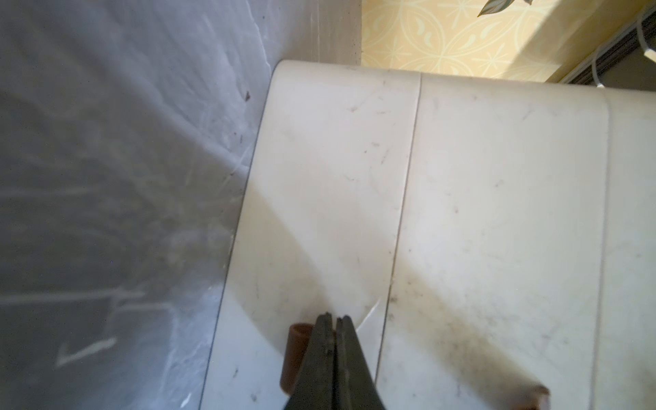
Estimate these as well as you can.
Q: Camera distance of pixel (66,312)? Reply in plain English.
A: From the lens, pixel (66,312) is about 5.1 cm away.
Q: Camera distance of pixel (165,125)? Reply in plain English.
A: From the lens, pixel (165,125) is about 6.7 cm away.
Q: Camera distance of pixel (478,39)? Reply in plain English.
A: From the lens, pixel (478,39) is about 40.0 cm away.
